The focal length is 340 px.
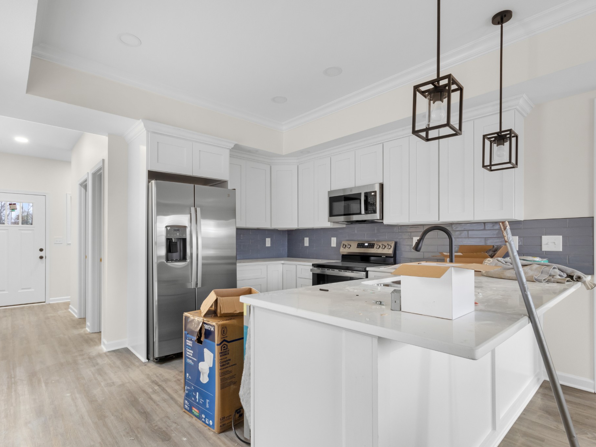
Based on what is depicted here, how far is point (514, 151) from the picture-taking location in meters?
2.76

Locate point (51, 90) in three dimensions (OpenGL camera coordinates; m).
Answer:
(-1.98, 1.07, -2.69)

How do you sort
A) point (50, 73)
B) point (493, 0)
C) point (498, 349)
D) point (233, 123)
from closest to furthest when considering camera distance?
point (498, 349)
point (493, 0)
point (50, 73)
point (233, 123)

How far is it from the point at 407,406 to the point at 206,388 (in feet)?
4.45

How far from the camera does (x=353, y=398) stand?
1110mm

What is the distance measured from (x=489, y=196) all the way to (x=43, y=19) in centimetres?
358

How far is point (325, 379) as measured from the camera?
4.03 feet

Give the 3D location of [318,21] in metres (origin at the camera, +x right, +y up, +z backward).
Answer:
(0.14, 1.41, -2.37)

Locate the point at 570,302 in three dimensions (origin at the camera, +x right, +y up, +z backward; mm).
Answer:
(2107, -612, -2678)

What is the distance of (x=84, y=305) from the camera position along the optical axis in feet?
16.3

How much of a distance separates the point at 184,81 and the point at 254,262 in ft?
7.30

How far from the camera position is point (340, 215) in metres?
4.05

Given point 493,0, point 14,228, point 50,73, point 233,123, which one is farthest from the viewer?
point 14,228

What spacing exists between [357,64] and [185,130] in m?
1.77

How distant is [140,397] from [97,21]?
8.78 feet

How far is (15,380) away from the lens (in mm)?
2762

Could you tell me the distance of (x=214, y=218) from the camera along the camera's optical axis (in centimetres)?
347

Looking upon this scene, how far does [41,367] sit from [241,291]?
225 centimetres

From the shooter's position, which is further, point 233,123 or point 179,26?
point 233,123

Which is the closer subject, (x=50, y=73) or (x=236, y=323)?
(x=236, y=323)

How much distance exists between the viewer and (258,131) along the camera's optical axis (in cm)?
423

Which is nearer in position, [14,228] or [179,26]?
[179,26]

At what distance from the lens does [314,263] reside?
4.08 metres
